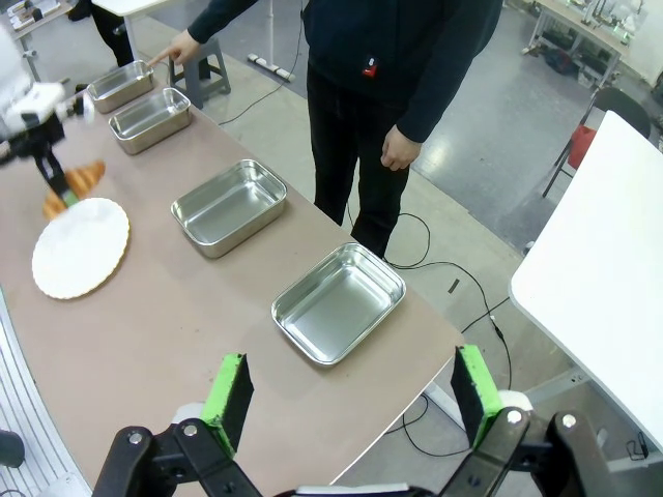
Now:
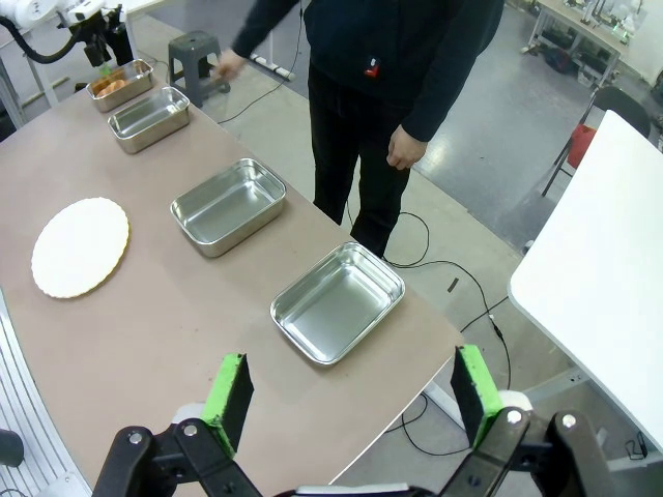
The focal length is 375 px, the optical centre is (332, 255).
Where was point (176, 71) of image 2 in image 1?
[177, 73]
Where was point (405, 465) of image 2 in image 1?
[406, 466]
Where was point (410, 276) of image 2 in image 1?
[411, 277]
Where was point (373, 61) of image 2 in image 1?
[371, 61]
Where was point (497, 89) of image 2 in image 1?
[498, 90]
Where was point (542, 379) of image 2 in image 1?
[542, 380]
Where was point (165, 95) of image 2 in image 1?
[166, 96]
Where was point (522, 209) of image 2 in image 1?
[523, 210]
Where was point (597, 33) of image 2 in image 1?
[597, 34]
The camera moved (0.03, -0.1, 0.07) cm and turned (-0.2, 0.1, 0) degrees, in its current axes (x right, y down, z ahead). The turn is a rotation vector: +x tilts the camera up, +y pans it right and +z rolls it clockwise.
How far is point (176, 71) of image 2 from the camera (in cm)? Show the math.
Same point in image 1: (177, 73)
Lens distortion: too large to triangulate
Estimated depth ≈ 236.8 cm
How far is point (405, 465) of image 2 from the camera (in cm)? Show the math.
Same point in image 1: (406, 466)
Lens distortion: too large to triangulate
Estimated depth ≈ 123.8 cm
